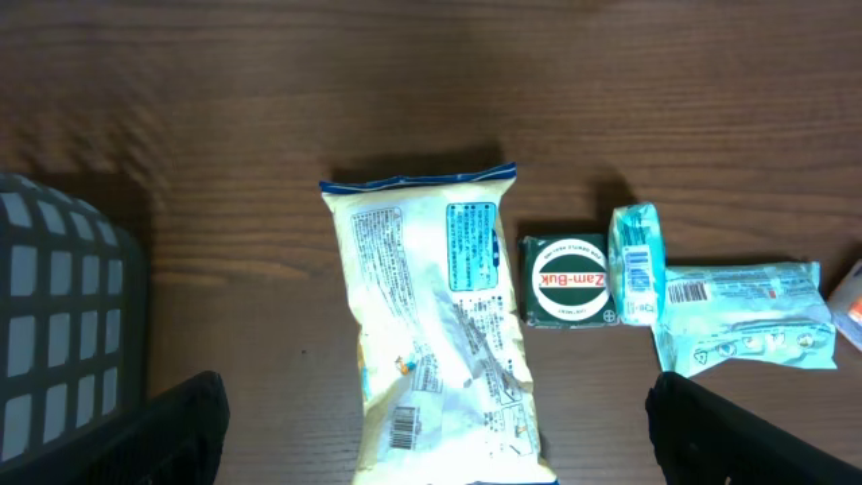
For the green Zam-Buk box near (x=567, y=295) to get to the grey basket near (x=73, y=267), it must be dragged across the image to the left.
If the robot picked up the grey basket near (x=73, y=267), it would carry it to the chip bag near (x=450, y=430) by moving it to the right in the frame.
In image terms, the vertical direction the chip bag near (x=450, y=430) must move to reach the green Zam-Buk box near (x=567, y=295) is up.
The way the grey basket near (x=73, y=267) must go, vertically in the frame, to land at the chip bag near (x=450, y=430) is down.
